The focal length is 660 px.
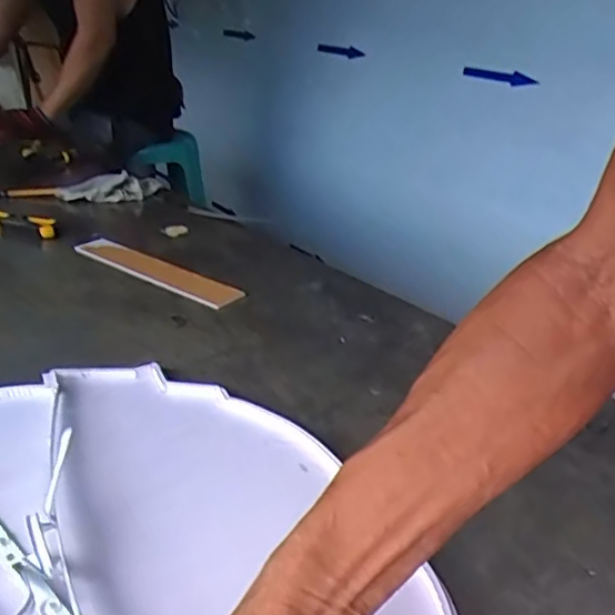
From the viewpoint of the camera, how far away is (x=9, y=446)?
588 mm

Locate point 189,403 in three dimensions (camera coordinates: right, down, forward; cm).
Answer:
(-11.4, 9.2, 63.1)

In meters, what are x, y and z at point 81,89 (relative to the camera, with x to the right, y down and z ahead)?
(-0.586, -0.566, 1.700)

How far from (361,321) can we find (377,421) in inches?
8.07

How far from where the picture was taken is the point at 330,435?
24.25 inches

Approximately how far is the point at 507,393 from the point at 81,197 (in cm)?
110.9

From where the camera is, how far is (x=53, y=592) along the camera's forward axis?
17.02 inches

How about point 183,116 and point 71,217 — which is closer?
point 71,217

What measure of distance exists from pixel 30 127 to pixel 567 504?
2.128 meters

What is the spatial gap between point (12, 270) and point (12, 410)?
443mm

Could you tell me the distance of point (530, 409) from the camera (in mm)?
335

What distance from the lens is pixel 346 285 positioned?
91.4cm

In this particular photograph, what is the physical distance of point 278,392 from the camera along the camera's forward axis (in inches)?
26.43

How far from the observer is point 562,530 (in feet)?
1.658

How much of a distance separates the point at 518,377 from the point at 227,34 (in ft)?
7.243

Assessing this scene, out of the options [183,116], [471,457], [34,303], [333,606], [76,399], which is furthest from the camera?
[183,116]

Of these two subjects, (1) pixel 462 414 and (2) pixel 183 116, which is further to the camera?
(2) pixel 183 116

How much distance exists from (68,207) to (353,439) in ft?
3.015

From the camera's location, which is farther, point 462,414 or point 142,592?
point 142,592

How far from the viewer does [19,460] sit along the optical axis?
1.880 feet

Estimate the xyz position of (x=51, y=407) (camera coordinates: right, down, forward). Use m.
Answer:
(-0.248, 0.097, 0.635)

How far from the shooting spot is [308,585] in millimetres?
293

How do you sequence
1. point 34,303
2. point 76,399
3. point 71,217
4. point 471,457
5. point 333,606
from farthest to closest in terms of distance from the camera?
point 71,217 > point 34,303 > point 76,399 > point 471,457 > point 333,606
